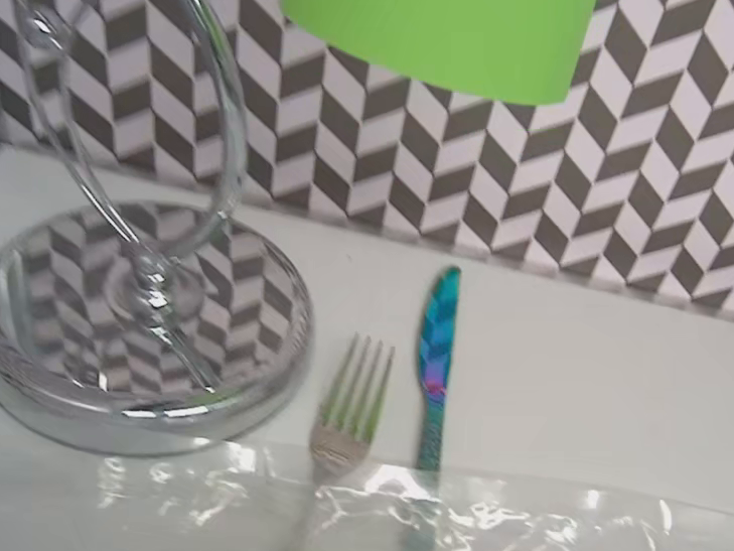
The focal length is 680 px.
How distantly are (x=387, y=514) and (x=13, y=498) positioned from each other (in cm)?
15.3

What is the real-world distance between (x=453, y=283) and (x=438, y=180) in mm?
68

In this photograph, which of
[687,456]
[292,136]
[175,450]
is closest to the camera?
[175,450]

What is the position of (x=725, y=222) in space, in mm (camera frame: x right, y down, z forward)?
(236, -31, 448)

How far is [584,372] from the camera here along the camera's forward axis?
0.400m

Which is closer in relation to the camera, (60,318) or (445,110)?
(60,318)

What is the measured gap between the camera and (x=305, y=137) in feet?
1.428

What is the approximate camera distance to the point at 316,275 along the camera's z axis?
0.413 metres

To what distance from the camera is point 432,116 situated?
0.424m

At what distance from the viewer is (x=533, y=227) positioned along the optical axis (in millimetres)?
460

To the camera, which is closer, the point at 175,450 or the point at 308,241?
the point at 175,450

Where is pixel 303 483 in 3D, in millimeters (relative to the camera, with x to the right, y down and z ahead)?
(-28, 88, 299)

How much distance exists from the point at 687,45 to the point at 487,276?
0.168 m

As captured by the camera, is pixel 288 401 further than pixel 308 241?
No

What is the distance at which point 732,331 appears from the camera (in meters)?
0.472

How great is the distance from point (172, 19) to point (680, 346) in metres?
0.372

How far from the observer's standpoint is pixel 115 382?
31.0cm

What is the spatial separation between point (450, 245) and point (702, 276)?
176 millimetres

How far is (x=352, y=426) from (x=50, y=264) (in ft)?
0.571

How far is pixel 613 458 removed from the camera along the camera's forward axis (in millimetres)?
352

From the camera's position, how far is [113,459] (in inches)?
11.14

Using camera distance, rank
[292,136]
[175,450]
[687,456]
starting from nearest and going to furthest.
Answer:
[175,450] < [687,456] < [292,136]

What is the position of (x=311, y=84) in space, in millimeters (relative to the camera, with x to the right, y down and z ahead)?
(-33, -106, 416)
